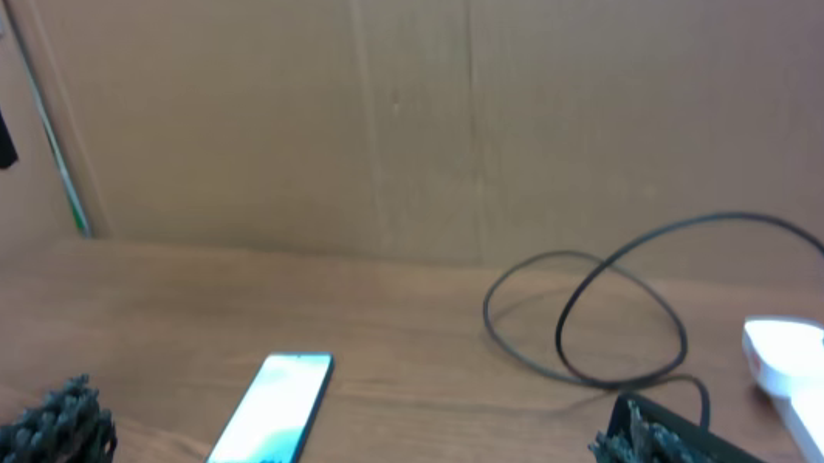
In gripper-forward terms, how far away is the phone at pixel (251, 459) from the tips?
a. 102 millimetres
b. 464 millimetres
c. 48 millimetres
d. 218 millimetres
d
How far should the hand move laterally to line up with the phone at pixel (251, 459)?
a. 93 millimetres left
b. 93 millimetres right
a
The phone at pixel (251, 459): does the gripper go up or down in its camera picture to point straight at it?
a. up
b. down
b
